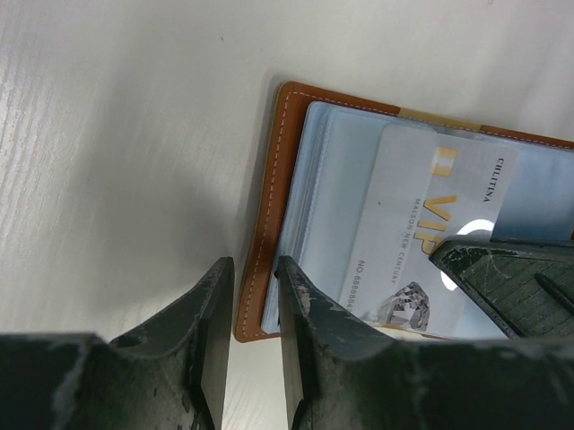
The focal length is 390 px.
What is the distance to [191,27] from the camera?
11.8 centimetres

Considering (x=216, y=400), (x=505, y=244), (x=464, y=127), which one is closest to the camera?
(x=216, y=400)

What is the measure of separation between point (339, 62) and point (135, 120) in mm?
77

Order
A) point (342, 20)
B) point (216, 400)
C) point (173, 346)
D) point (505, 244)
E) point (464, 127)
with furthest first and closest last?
point (464, 127) → point (505, 244) → point (342, 20) → point (216, 400) → point (173, 346)

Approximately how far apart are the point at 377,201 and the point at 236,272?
0.063 metres

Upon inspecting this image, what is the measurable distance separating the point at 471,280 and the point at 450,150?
2.17 inches

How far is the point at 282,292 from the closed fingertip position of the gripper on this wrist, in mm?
27

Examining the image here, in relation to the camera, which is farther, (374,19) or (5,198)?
(374,19)

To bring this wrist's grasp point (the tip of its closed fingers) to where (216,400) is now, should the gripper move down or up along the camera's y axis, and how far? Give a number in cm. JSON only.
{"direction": "down", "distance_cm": 3.0}

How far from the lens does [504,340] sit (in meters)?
0.035

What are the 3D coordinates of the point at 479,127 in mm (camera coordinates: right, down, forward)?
(90, -41, 188)

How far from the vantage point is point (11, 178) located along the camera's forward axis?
0.107m

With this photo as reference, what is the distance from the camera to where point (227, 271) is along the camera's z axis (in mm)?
128

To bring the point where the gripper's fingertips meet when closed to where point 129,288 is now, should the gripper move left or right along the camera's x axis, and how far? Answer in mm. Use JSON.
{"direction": "left", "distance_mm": 43}

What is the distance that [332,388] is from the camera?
4.9 centimetres

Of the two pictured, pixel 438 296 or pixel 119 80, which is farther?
pixel 438 296

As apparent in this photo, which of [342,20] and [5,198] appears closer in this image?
[5,198]

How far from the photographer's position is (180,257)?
0.455 ft

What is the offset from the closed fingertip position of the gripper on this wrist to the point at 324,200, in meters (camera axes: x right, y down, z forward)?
(0.027, -0.025, 0.004)

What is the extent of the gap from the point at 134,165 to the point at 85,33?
1.57 inches

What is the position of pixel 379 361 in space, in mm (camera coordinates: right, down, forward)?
(9, 15, 39)

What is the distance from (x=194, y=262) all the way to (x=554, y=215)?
0.550 ft

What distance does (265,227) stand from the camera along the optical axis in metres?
0.149

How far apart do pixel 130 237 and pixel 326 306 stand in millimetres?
73

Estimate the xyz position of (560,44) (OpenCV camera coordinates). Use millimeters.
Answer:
(134, -84, 199)

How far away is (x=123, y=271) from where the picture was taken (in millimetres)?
130

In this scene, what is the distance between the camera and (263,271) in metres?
0.153
